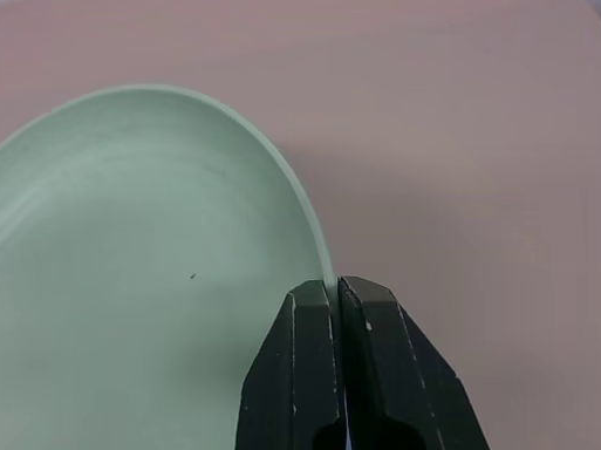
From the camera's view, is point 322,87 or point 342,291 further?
point 322,87

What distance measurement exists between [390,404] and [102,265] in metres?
0.124

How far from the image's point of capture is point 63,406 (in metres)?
0.136

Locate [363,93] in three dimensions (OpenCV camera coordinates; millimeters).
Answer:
(36, -75, 267)

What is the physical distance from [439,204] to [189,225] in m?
0.127

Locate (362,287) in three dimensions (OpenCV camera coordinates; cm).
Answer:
(1.2, 1.2, 8.8)

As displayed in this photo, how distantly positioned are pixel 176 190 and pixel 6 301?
0.087 m

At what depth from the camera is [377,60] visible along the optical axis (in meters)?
0.282

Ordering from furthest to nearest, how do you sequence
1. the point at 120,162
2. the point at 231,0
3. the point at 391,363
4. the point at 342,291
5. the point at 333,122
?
the point at 231,0 → the point at 333,122 → the point at 120,162 → the point at 342,291 → the point at 391,363

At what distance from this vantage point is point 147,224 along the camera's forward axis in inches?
6.01

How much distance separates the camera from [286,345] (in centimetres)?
7.3

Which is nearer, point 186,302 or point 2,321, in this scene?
point 186,302

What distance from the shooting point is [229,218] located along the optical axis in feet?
0.445

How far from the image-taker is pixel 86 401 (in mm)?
133

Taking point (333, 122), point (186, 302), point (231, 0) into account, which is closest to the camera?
point (186, 302)

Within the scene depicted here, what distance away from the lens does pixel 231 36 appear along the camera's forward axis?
0.319m

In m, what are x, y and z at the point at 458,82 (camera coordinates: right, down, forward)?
(0.087, -0.079, 0.263)

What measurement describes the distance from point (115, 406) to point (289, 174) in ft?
0.276

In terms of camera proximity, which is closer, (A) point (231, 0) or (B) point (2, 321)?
(B) point (2, 321)

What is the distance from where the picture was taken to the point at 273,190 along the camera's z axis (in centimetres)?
12.6

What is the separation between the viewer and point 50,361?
5.80 inches

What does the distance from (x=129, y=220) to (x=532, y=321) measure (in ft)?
0.524
